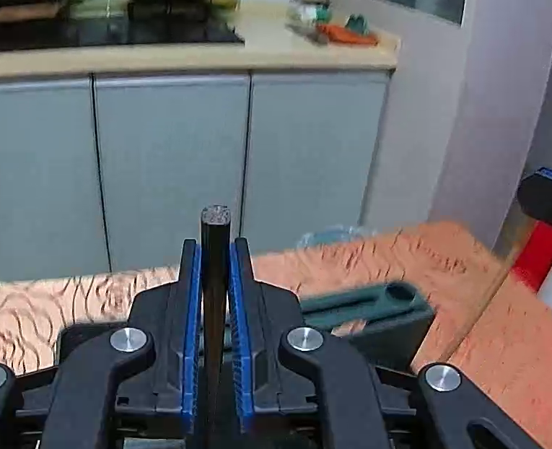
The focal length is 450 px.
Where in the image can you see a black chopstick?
[211,360]

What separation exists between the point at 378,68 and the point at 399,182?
29.9 centimetres

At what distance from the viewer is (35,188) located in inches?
38.88

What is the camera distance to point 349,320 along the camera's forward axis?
24.5 cm

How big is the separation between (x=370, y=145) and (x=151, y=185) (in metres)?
0.602

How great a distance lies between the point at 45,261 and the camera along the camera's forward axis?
1126mm

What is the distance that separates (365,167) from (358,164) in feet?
0.087

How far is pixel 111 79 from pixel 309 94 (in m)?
0.476

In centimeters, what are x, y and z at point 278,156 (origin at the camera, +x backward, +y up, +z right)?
(-113.7, 17.4, 0.6)

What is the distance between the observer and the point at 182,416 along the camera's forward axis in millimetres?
66

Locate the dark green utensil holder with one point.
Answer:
(382, 313)

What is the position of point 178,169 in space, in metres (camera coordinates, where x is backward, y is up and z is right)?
(-1.074, 0.133, -0.240)

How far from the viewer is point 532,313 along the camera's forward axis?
48.4 centimetres

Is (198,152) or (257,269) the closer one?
(257,269)

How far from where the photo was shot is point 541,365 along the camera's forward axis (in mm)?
416

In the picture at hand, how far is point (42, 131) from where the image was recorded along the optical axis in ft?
2.977

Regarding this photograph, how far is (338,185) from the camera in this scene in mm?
1257

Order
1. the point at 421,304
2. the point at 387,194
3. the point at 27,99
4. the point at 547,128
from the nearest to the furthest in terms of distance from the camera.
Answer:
1. the point at 421,304
2. the point at 27,99
3. the point at 387,194
4. the point at 547,128

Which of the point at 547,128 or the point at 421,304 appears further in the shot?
the point at 547,128
